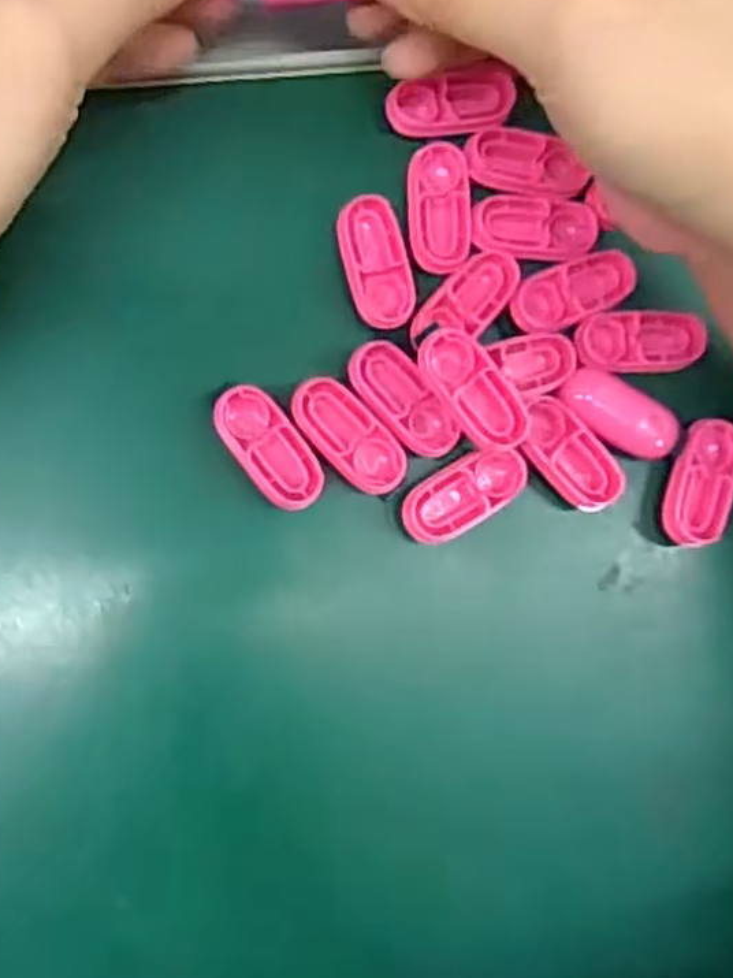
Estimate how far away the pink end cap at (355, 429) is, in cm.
24.2
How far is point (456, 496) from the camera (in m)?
0.24
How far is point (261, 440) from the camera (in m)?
0.23
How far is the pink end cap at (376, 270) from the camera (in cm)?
24.9
